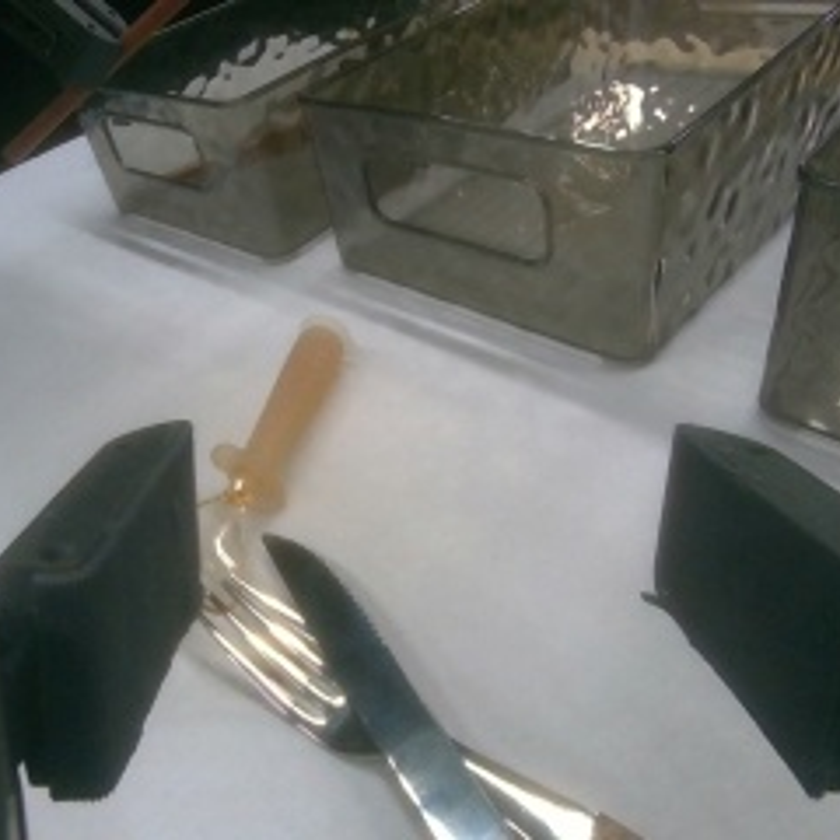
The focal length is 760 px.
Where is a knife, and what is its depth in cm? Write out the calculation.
Pixel: (425, 761)
Edges: (355, 706), (405, 674)
Span in the image = sqrt((405 - 355)**2 + (706 - 674)**2) = 59 px
Real span ~ 1.4 cm
Distance = focal length * real span / span in the image = 760 * 1.4 / 59 = 18.0 cm
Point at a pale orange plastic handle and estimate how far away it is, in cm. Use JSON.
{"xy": [253, 463], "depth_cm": 24.9}
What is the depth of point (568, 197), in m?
0.230
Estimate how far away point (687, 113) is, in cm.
39.3
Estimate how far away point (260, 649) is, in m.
0.204
